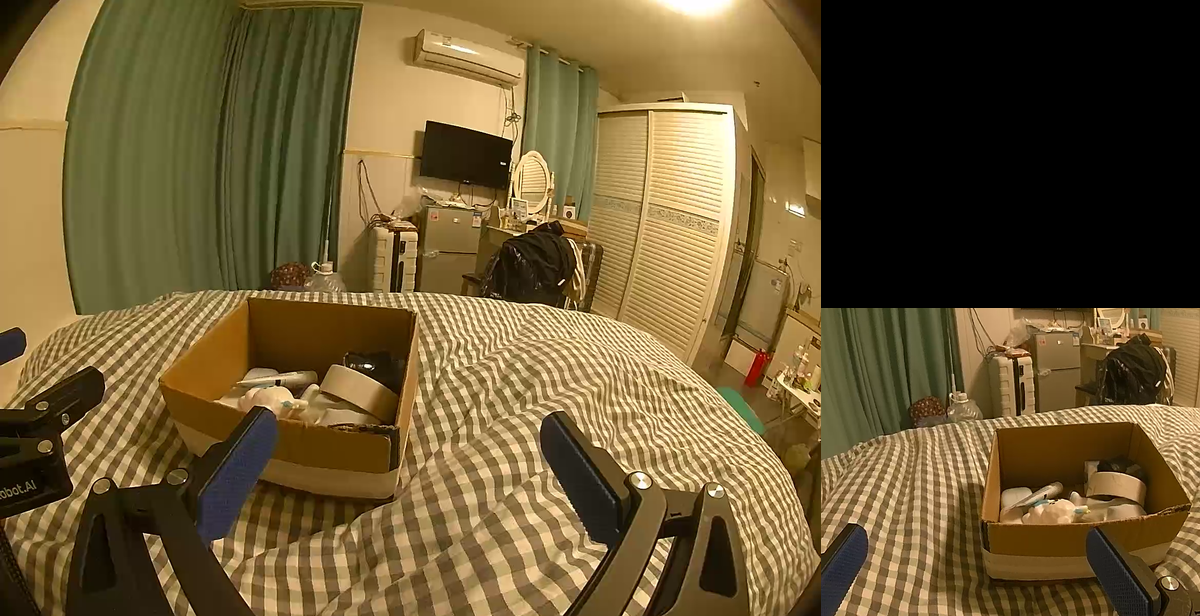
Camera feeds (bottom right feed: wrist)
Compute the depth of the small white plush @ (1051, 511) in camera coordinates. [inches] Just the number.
12.1
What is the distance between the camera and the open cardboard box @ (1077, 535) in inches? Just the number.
9.1
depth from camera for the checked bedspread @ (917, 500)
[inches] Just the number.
12.9
